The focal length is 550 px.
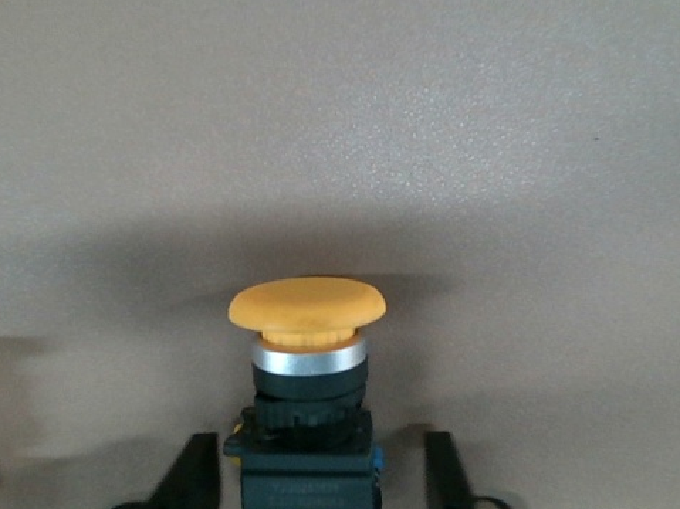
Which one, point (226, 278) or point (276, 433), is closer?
point (276, 433)

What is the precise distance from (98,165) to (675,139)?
161 mm

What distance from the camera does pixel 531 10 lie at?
147 millimetres

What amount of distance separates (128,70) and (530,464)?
0.529 feet

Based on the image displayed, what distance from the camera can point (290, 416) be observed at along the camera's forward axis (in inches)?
5.29

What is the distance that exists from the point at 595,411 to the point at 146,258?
0.14 metres

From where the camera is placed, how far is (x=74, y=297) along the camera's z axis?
16.0 centimetres

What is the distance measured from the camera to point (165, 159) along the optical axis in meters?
0.15

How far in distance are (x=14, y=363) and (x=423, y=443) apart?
0.12 meters

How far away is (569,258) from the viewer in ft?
0.50

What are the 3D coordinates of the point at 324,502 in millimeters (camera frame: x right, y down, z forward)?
(-4, 61, 135)

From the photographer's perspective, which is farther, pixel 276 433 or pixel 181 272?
pixel 181 272

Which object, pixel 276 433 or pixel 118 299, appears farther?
pixel 118 299

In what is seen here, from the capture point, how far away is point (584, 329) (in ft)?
0.51

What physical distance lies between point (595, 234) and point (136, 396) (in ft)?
0.46

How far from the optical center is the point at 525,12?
0.481ft

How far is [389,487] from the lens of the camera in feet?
0.54

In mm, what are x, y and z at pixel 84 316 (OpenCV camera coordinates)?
(-74, 18, 161)

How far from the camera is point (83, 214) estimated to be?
157 millimetres

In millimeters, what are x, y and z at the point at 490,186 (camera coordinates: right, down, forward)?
(42, -19, 152)

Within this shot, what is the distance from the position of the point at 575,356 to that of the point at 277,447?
0.288 feet
